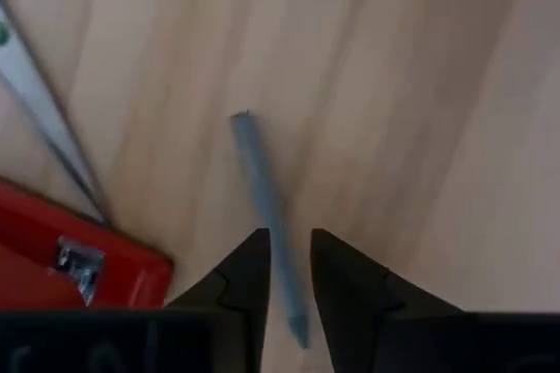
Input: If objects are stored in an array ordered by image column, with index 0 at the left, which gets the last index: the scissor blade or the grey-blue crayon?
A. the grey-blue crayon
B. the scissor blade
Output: A. the grey-blue crayon
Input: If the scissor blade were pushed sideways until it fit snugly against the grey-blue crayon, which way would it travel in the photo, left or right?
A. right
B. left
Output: A. right
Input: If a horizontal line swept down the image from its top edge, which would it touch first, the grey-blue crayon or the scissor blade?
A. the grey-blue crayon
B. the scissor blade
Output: B. the scissor blade
